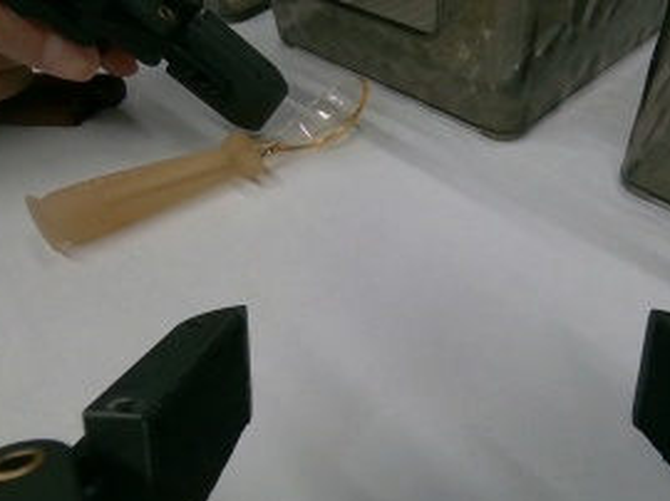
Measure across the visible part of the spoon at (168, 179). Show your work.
True size ≈ 12.7 cm
Endpoints: (38, 227), (360, 111)
Apparent size = √((360 − 38)² + (227 − 111)²) = 342 px
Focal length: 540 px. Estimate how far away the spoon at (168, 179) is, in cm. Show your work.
Distance = focal length × true size ÷ apparent size = 540 × 12.7 ÷ 342 = 20.1 cm
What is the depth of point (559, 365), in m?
0.144
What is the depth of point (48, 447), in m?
0.061
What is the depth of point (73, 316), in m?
0.169
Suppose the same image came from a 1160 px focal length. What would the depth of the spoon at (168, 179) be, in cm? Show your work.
Distance = focal length × true size ÷ apparent size = 1160 × 12.7 ÷ 342 = 43.1 cm
